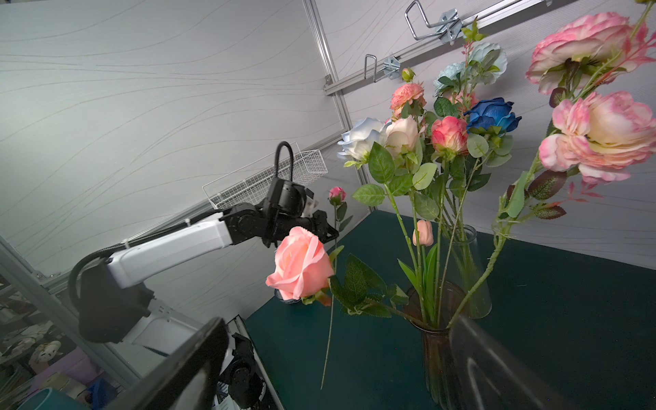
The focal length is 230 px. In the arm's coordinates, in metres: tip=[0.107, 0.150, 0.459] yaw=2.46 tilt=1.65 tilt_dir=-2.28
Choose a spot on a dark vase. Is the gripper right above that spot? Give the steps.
Dark vase: at (438, 354)
Where the gripper would land: below the picture
Error right in the picture ≈ 0.071 m
Error up in the picture ≈ 0.190 m
Picture right, in the arm's axes = (cos(yaw), sin(yaw)) = (cos(2.46), sin(2.46)) = (-0.777, 0.630)
Picture up, in the arm's axes = (-sin(yaw), cos(yaw)) = (-0.630, -0.777)
Move = error right · picture right + error up · picture up = 0.071 · (-0.777, 0.630) + 0.190 · (-0.630, -0.777) = (-0.175, -0.103) m
Goal = tip + move = (0.107, 0.150) + (-0.175, -0.103) = (-0.068, 0.047) m
Distance to move = √((-0.175)² + (-0.103)²) = 0.203 m
Lined up (within 0.02 m)? 0.203 ≥ 0.02, so no
